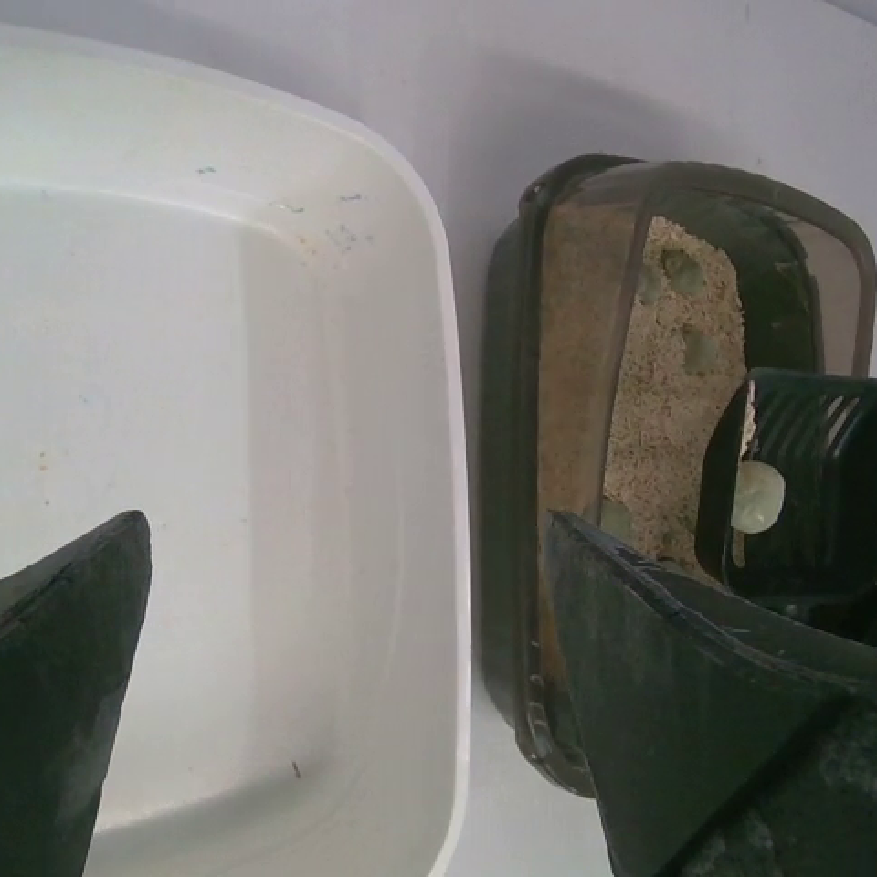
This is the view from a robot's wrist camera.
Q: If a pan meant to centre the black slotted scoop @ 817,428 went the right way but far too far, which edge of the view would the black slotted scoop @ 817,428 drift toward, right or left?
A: left
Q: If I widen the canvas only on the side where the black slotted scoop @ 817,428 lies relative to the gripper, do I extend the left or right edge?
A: right
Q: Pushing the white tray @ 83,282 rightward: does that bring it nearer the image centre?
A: yes
